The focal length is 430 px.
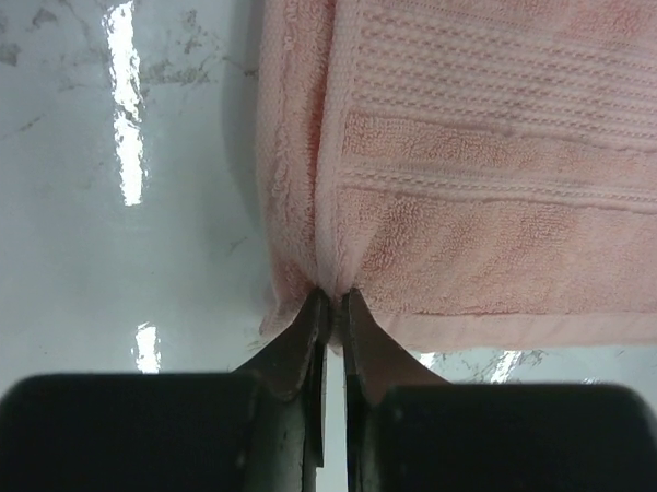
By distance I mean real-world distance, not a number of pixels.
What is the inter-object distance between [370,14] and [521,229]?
0.294 feet

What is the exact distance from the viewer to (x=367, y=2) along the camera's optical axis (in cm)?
10.9

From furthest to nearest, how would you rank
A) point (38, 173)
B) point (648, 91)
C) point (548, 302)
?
point (548, 302) → point (648, 91) → point (38, 173)

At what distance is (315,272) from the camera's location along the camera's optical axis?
14.0cm

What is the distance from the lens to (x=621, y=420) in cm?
3.1

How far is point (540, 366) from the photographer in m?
0.208

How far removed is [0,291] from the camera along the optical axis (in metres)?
0.129

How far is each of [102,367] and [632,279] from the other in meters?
0.211

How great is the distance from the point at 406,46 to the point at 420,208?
0.160 feet

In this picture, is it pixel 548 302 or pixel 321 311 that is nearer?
pixel 321 311

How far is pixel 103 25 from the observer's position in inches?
4.03

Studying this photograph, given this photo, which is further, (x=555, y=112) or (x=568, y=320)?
(x=568, y=320)

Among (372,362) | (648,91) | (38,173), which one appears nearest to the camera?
(372,362)

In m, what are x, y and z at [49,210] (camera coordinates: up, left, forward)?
(0.010, 0.078, 0.121)

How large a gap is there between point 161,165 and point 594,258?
16.1cm

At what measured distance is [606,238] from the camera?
163mm

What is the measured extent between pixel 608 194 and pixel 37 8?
0.593 feet

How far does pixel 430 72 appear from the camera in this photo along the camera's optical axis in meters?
0.121

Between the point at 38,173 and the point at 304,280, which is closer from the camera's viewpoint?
the point at 38,173

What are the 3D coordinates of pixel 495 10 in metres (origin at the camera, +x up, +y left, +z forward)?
(0.065, -0.046, 0.116)

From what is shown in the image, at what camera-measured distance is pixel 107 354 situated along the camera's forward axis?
0.487ft

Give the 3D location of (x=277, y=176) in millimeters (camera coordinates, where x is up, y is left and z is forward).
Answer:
(20, 15, 124)

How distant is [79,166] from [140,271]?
36 millimetres
